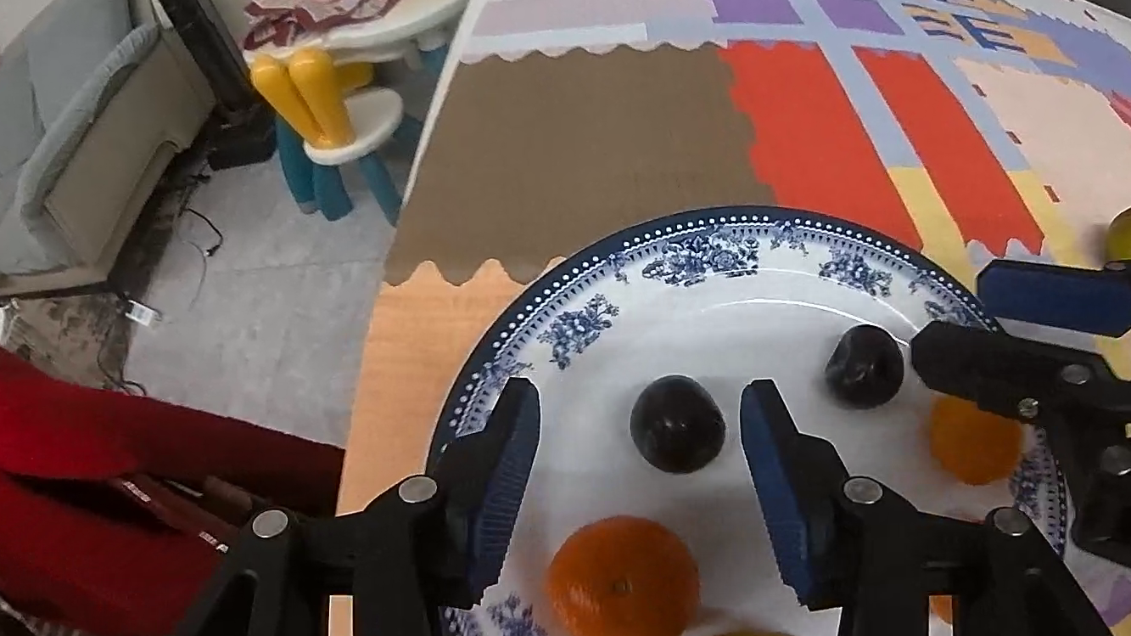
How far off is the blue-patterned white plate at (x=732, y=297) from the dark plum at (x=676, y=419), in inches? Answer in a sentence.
The distance of the dark plum at (x=676, y=419) from the blue-patterned white plate at (x=732, y=297) is about 2.4 in.
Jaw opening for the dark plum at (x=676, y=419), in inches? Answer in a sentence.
The width across the dark plum at (x=676, y=419) works out to 1.0 in.
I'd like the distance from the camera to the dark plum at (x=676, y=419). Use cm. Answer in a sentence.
Along the camera's viewing axis, the dark plum at (x=676, y=419) is 14.4 cm out.
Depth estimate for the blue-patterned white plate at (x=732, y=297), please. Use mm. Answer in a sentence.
The distance between the lens and the blue-patterned white plate at (x=732, y=297) is 191 mm.
